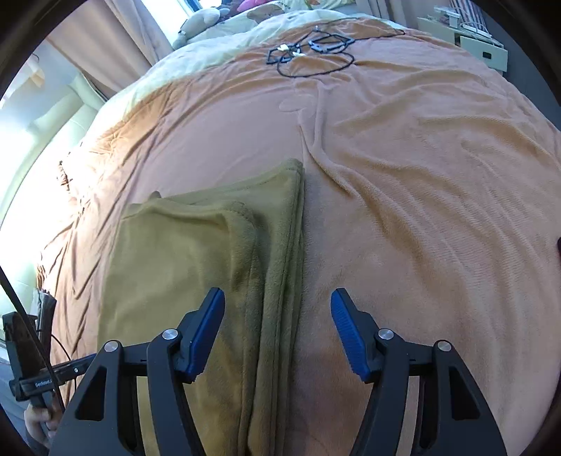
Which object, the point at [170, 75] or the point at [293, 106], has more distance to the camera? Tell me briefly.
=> Farther: the point at [170, 75]
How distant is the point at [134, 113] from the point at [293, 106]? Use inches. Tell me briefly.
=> I'd say 28.5 inches.
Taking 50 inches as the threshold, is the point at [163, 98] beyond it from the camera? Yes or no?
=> no
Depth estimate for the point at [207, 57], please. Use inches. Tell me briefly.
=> Close to 23.4 inches.
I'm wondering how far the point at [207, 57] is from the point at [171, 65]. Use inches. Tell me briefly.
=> Estimated: 9.0 inches.
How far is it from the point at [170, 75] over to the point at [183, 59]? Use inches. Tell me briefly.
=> Straight line: 6.7 inches.
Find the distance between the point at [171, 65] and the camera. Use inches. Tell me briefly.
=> The depth is 26.3 inches.
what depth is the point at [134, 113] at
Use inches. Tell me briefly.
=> 24.5 inches or so.
